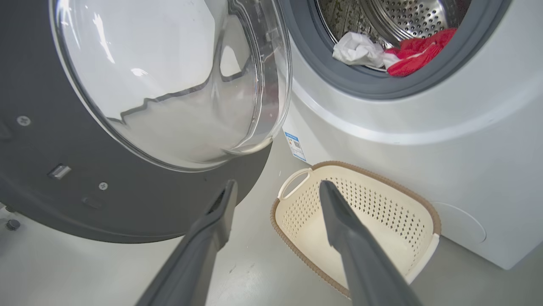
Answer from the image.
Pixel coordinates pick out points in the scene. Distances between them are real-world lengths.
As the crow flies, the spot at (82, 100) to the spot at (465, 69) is 0.40 m.
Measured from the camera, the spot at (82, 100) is 0.17 m away.
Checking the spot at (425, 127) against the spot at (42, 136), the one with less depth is the spot at (42, 136).
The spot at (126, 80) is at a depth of 0.18 m.
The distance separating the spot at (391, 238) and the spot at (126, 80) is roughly 0.56 m.
